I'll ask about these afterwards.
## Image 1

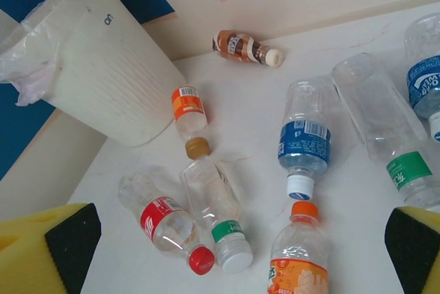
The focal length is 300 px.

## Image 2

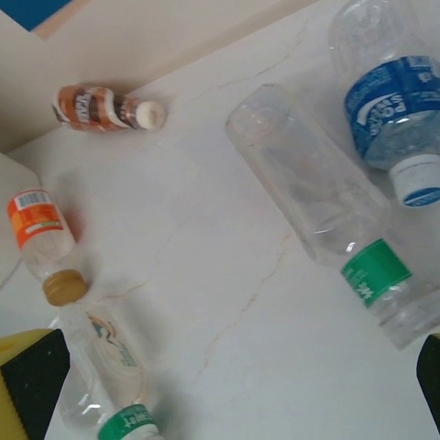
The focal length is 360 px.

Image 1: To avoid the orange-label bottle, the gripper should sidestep left.
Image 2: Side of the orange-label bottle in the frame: left.
